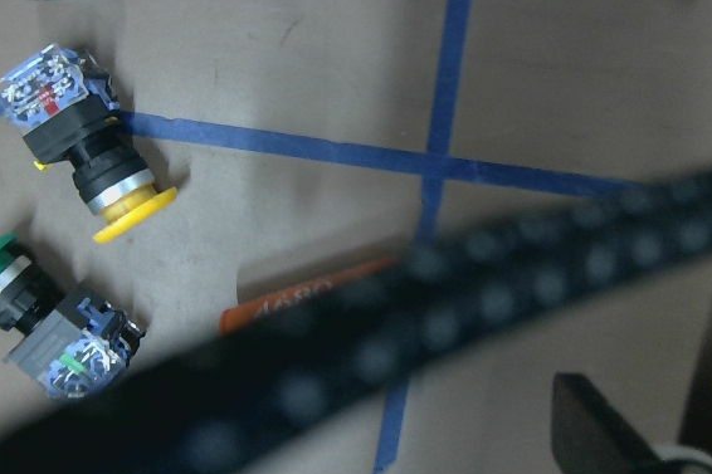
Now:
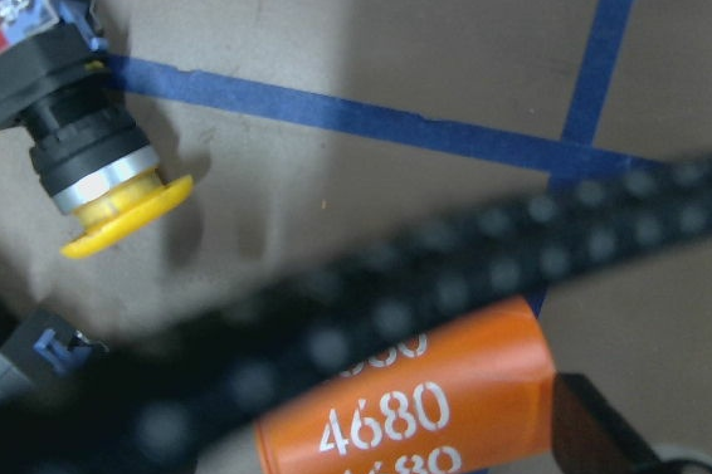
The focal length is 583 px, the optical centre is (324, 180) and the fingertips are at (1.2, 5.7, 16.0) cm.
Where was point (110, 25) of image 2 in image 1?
[121, 92]
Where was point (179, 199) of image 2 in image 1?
[167, 201]
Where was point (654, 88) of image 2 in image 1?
[485, 114]
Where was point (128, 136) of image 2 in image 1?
[134, 162]
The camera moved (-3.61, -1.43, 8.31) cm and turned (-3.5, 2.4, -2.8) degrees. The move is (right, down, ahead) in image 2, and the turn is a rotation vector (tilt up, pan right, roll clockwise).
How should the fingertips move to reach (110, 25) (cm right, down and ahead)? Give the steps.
In image 1: (121, 92)
Lens distortion: small
With the camera's turn undone = (121, 92) rotated by (3.5, -2.4, 2.8) degrees = (96, 43)
Shift in y = 43 - 25 = 18 px
Pixels from centre = 43 - 180 = -137 px
Depth = (focal length * move down - pixels from centre * move ahead) / shift = (583 * (-1.43) - (-137) * 8.31) / 18 = (-833.69 - (-1138.47)) / 18 = 304.78 / 18 = 16.9 cm
Right of the camera = (x - centre x) * depth / focal length = (110 - 324) * 16.9 / 583 = -6.2 cm
Down from the camera = (y - centre y) * depth / focal length = (25 - 180) * 16.9 / 583 = -4.5 cm
From the fingertips = (right, down, depth) - fingertips = (-6.2, -4.5, 16.9) - (1.2, 5.7, 16.0) = (-7.4, -10.2, 0.9) cm
Is that point where the fingertips would close? no
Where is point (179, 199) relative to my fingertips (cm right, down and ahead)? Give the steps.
In image 1: (167, 201)
Lens distortion: small
With the camera's turn undone = (167, 201) rotated by (3.5, -2.4, 2.8) degrees = (141, 157)
Shift in y = 157 - 199 = -42 px
Pixels from centre = 157 - 180 = -23 px
Depth = (focal length * move down - pixels from centre * move ahead) / shift = (583 * (-1.43) - (-23) * 8.31) / (-42) = (-833.69 - (-191.13)) / (-42) = -642.56 / (-42) = 15.3 cm
Right of the camera = (x - centre x) * depth / focal length = (179 - 324) * 15.3 / 583 = -3.8 cm
Down from the camera = (y - centre y) * depth / focal length = (199 - 180) * 15.3 / 583 = 0.5 cm
From the fingertips = (right, down, depth) - fingertips = (-3.8, 0.5, 15.3) - (1.2, 5.7, 16.0) = (-5.0, -5.2, -0.7) cm
Is that point where the fingertips would close? no
